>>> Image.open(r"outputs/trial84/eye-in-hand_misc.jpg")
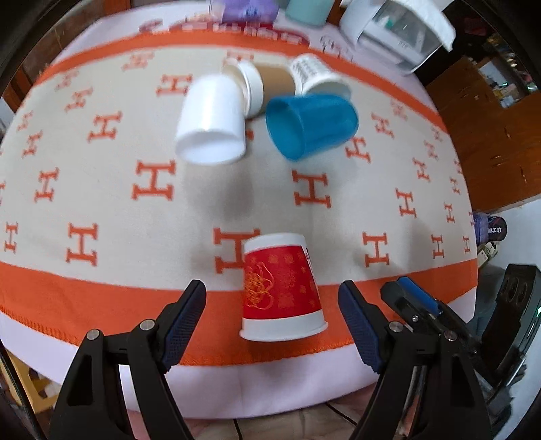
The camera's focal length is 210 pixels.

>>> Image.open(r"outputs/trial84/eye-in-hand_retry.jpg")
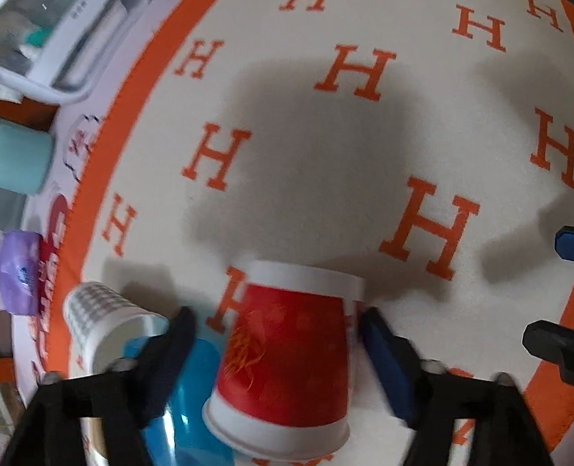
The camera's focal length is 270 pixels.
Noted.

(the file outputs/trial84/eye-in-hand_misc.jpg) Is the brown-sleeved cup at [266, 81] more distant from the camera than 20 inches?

No.

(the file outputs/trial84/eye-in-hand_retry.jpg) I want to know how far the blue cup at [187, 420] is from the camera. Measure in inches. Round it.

5 inches.

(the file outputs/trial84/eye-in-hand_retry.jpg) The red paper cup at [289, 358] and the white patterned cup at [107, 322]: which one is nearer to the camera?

The red paper cup.

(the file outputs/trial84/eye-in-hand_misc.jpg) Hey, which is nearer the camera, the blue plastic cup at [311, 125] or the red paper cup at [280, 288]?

The red paper cup.

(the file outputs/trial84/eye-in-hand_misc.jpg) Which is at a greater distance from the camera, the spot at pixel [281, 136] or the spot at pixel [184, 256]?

The spot at pixel [281, 136].

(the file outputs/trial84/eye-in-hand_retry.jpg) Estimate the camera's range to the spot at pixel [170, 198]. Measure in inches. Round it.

8 inches.

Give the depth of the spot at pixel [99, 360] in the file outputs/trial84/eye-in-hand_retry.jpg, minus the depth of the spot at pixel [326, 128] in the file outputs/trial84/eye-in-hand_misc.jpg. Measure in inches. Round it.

-3 inches.

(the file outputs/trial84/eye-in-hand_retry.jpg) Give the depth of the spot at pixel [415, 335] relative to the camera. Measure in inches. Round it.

5 inches.

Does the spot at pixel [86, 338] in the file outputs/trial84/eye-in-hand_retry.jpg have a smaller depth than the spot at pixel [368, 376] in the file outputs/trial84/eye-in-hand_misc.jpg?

Yes.

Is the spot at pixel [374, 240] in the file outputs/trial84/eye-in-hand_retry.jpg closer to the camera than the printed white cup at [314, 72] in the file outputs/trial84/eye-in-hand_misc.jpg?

Yes.

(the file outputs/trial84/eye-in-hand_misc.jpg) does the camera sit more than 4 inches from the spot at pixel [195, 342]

Yes.

